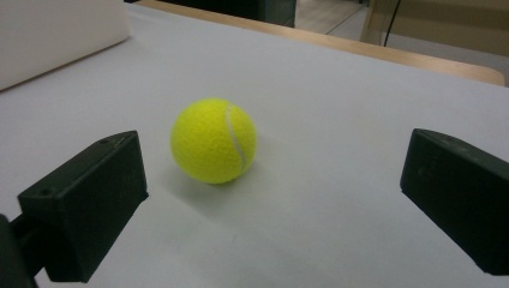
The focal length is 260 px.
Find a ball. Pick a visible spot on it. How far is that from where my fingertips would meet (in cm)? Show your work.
Where the fingertips would meet: pixel (274, 159), depth: about 11.2 cm
Ball: pixel (214, 141), depth: about 17.7 cm
Forward = object depth - fingertip depth = 17.7 - 11.2 = 6.5 cm
Right of the fingertips: about -3.6 cm
Down from the fingertips: about -0.8 cm
Straight-line distance = sqrt(forward^2 + right^2 + down^2) = sqrt(6.5^2 + (-3.6)^2 + (-0.8)^2) = 7.5 cm
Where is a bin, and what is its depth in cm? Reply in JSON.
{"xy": [54, 36], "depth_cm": 34.5}
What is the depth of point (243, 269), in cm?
16.6
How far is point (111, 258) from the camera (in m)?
0.173
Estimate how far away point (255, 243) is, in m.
0.179
